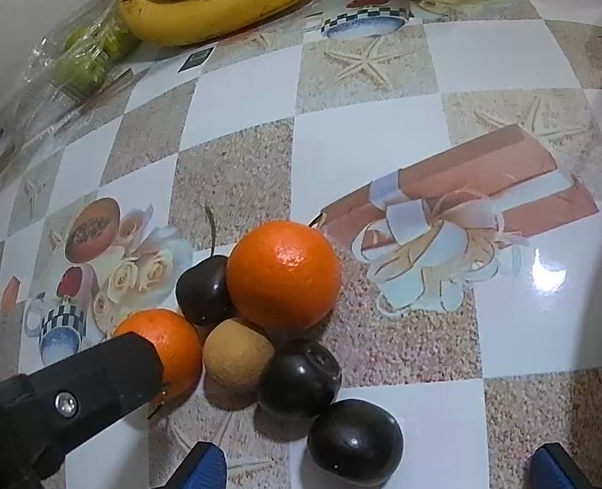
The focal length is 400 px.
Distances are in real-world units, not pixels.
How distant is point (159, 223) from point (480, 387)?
0.163m

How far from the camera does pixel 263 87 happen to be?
205mm

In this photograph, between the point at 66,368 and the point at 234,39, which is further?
the point at 234,39

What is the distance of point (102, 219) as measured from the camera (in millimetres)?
217

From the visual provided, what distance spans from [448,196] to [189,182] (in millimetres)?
123

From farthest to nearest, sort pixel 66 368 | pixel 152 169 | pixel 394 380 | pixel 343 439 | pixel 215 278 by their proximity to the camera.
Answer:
pixel 152 169
pixel 215 278
pixel 394 380
pixel 343 439
pixel 66 368

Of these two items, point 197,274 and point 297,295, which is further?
point 197,274

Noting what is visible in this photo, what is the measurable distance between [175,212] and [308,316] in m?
0.103

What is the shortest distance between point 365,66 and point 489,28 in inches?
2.82

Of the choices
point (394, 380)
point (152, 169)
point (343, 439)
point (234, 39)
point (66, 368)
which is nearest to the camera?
point (66, 368)

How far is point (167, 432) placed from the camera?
14.4 centimetres

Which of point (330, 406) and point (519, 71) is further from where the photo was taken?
point (519, 71)

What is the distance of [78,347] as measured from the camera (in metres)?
0.187

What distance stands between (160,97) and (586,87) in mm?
244

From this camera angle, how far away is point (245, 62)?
0.224 metres

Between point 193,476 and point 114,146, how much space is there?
22.3 cm

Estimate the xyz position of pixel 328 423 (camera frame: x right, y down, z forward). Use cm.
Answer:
(0.7, 4.9, 10.3)

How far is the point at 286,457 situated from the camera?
12.3 centimetres

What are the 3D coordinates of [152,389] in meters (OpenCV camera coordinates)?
(-0.042, 0.037, 0.098)

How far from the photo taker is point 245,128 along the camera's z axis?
0.195 metres

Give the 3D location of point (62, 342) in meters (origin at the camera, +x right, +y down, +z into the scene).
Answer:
(-0.139, 0.046, 0.194)

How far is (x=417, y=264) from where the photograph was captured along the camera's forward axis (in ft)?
0.441

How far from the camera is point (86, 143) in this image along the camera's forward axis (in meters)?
0.265
